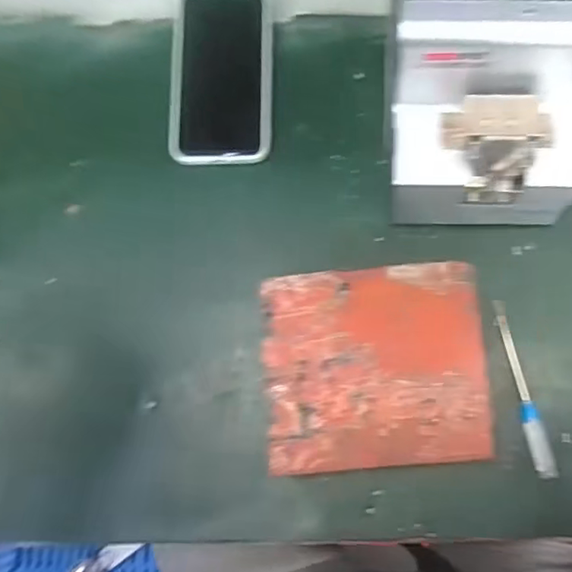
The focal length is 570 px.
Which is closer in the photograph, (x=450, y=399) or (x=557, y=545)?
(x=450, y=399)

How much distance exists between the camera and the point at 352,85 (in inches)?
18.04

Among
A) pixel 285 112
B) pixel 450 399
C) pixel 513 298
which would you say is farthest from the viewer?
pixel 285 112

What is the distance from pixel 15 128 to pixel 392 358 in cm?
34.5

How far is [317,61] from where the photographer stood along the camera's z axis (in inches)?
18.26

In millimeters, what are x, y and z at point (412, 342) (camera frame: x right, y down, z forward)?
(84, 38, 362)

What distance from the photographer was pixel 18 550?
3.796ft

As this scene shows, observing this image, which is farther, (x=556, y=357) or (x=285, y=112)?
(x=285, y=112)

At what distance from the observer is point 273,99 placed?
1.503 feet

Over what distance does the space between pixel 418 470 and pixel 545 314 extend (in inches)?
5.77

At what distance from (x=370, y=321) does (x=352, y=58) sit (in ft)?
0.749

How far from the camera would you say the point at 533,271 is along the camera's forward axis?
0.401 metres

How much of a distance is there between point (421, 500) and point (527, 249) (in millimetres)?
198

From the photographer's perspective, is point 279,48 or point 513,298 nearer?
point 513,298

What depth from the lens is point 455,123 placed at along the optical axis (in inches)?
13.84

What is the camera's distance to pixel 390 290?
37.3 centimetres

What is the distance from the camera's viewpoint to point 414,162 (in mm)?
354

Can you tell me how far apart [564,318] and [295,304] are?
197mm

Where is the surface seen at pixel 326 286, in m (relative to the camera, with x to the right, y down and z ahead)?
(0.029, 0.000, 0.382)

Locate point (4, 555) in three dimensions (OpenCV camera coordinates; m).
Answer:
(-0.508, 0.500, 1.127)

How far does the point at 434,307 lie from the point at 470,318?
2.5cm

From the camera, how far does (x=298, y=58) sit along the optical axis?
465mm

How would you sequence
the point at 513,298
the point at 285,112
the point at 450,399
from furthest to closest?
the point at 285,112 > the point at 513,298 > the point at 450,399
